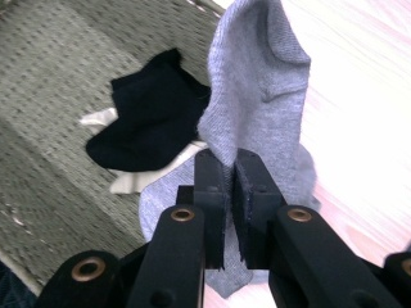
Estimate the true distance between the cream sock near (130, 178) and the black sock near (146, 115).
a. 12.5 centimeters
b. 7.2 centimeters
c. 21.7 centimeters
-> b
Estimate the true distance between the spot at pixel (163, 125) and the spot at pixel (288, 286).
a. 46.4 centimeters
b. 25.2 centimeters
c. 85.5 centimeters
d. 157.4 centimeters
-> b
Estimate the true distance between the spot at pixel (396, 41) and the spot at pixel (50, 66).
a. 26.5 centimeters
b. 42.5 centimeters
-> b
Estimate the true distance between the spot at pixel (337, 146) and the spot at pixel (268, 213).
a. 27.3 centimeters
b. 47.1 centimeters
c. 15.8 centimeters
d. 81.5 centimeters
-> a
